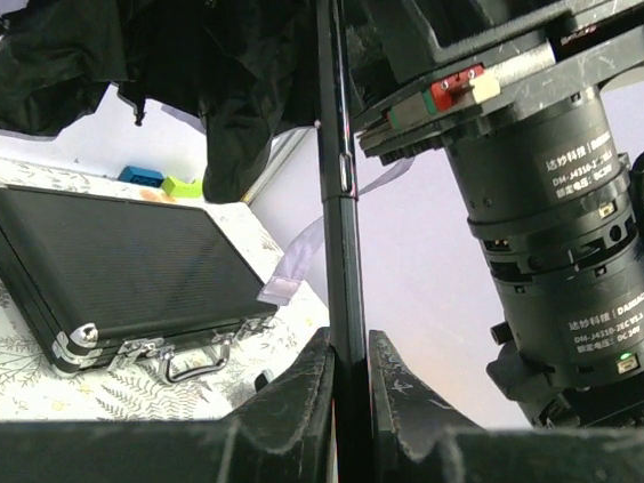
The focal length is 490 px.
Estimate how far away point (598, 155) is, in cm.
15.7
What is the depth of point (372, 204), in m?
0.913
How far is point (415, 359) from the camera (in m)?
0.880
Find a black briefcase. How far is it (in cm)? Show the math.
Position in the image: (128, 276)
Edges: (0, 275), (276, 309)
Apparent size = √((276 - 0)² + (309 - 275)²) = 278 px
True size ≈ 30.5 cm
Depth = focal length × true size / apparent size = 490 × 30.5 / 278 = 53.8 cm
